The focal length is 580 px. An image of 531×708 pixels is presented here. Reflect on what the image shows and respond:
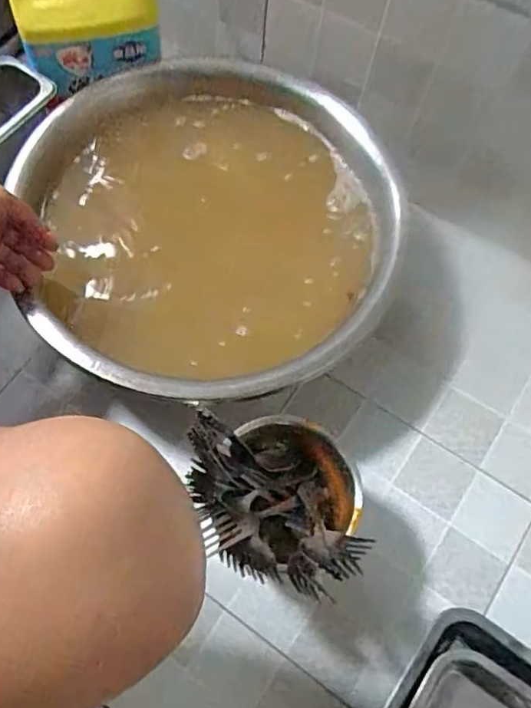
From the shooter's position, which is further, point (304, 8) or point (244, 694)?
point (304, 8)

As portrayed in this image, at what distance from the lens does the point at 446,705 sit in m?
0.599

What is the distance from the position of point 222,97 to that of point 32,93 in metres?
0.242

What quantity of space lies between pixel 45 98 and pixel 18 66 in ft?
0.178

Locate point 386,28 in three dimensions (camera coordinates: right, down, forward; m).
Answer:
(0.129, -0.364, 0.681)

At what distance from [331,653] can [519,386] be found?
15.22 inches

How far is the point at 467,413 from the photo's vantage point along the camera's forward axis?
0.744 meters

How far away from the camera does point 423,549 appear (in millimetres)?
683

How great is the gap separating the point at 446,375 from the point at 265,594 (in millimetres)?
343

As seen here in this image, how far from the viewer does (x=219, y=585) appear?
64.4 centimetres

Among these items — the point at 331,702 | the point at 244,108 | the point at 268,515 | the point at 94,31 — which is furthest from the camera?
the point at 244,108

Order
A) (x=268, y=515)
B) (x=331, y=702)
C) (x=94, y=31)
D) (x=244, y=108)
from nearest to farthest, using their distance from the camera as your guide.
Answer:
(x=268, y=515), (x=331, y=702), (x=94, y=31), (x=244, y=108)

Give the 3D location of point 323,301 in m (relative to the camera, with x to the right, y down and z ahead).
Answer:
(0.060, -0.058, 0.665)

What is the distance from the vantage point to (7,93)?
712 millimetres

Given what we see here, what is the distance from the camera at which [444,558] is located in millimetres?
680

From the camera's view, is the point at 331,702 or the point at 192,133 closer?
the point at 331,702

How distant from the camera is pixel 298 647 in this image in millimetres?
633

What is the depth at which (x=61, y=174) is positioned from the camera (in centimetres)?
71.6

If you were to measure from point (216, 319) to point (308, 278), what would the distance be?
12.7cm

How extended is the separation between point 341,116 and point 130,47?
0.278 metres

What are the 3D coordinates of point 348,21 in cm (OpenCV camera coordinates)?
(9.1, -38.4, 69.8)

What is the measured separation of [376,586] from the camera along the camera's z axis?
0.654m

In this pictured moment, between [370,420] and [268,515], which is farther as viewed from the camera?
[370,420]
